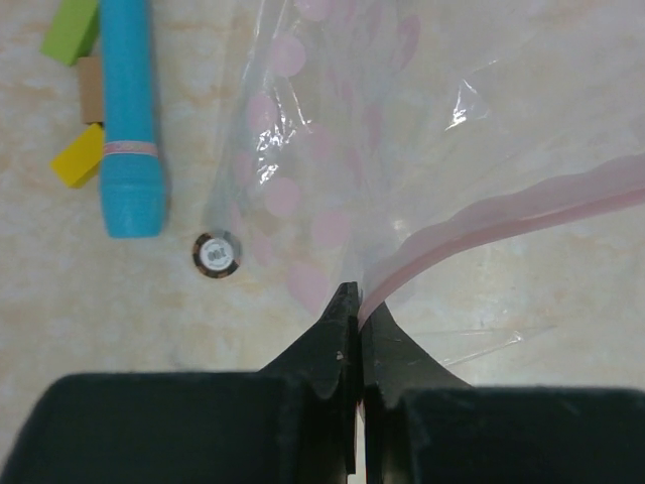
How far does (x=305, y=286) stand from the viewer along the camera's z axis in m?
0.367

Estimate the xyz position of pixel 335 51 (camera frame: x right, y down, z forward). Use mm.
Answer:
(11, -156, 357)

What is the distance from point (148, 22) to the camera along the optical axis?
1.136ft

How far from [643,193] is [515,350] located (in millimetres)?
177

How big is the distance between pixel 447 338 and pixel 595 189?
0.594 ft

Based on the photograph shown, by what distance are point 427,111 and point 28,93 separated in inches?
12.68

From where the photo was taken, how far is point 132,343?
373mm

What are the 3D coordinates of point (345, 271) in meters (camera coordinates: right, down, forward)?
(0.020, 0.025, 0.365)

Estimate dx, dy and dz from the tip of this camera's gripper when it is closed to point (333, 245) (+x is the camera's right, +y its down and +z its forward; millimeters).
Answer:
(-3, -16, 215)

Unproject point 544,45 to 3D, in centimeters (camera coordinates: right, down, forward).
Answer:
(18.8, -16.6, 35.1)

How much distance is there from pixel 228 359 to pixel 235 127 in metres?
0.192

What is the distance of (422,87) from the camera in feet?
1.166

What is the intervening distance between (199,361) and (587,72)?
409mm

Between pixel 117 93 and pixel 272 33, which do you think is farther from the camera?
pixel 272 33

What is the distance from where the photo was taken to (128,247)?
1.211 ft

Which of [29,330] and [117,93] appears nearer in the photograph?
[117,93]

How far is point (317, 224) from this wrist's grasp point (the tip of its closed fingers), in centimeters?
21.8

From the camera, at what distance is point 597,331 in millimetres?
360

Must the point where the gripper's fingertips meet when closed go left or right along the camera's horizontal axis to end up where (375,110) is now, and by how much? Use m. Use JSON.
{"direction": "right", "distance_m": 0.032}

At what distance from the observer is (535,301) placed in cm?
36.1

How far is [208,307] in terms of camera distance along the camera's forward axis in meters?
0.370

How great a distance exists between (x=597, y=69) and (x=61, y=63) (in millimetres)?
442

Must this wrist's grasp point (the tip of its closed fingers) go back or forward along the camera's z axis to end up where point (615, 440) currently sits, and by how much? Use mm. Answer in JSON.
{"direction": "back", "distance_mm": 119}

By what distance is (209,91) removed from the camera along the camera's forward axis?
36.1 cm
